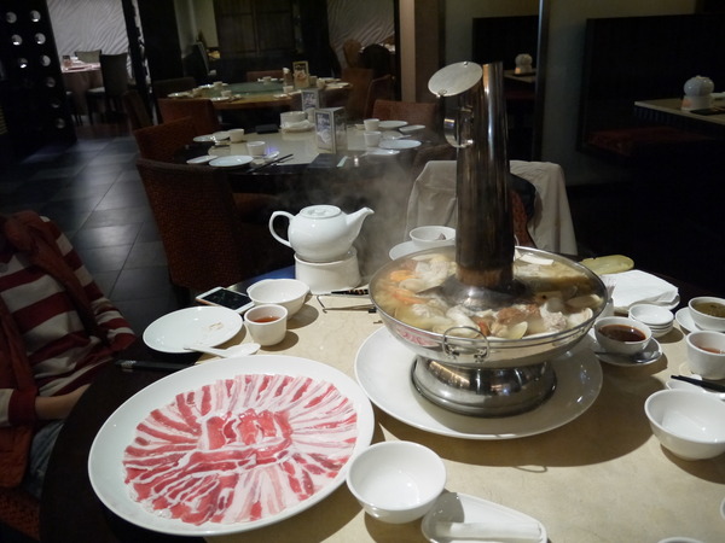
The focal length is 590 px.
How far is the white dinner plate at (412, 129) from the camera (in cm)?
285.8
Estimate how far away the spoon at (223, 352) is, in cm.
96.9
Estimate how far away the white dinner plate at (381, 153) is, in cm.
239.3
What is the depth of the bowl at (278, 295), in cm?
116.8
